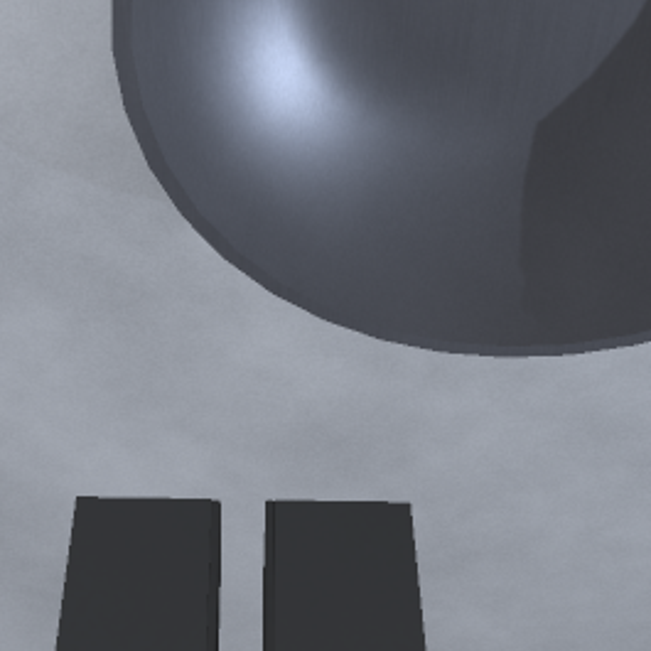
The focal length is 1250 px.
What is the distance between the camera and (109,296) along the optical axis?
0.877 feet

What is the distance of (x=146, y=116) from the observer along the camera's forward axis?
0.629 feet

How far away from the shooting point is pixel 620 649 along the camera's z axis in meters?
0.376

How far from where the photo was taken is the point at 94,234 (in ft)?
0.834

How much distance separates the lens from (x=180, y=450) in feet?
1.006

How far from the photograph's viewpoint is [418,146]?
229 millimetres

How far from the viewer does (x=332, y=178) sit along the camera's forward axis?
225mm

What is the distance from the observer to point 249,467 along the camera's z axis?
0.312 metres

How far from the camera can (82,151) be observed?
0.238 metres
